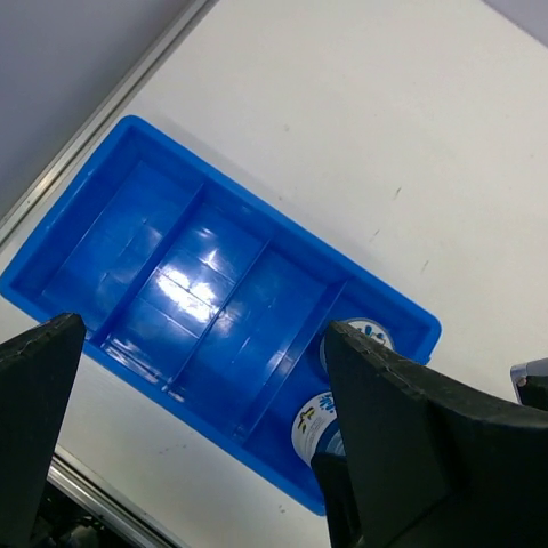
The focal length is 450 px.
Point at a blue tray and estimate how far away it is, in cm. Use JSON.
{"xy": [204, 296], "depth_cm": 46.9}
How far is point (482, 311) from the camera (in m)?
0.49
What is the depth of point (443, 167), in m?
0.51
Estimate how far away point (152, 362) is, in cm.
45.7
